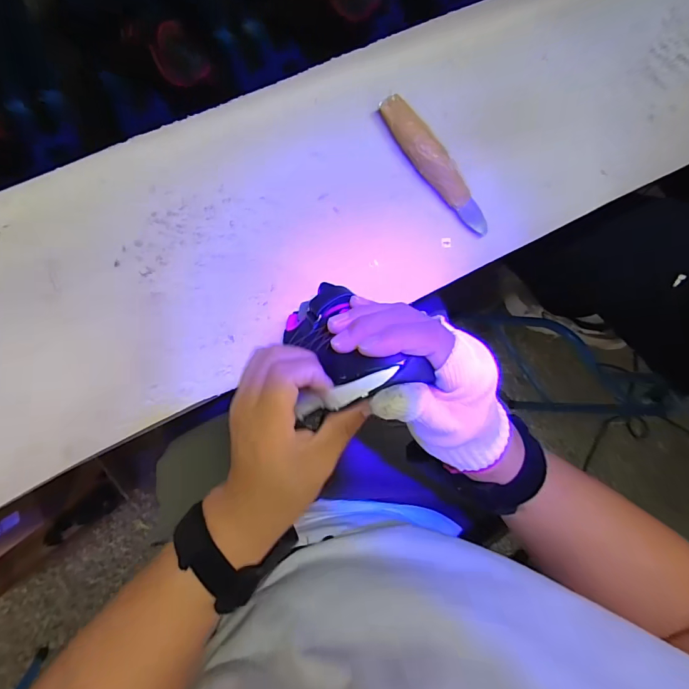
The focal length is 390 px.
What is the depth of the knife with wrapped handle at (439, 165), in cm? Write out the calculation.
Opposite edges: (385, 99), (486, 233)
Physical size ≈ 16.9 cm
Size in pixels = √((486 − 385)² + (233 − 99)²) = 168 px
Depth = focal length × physical size / size in pixels = 390 × 16.9 / 168 = 39.2 cm
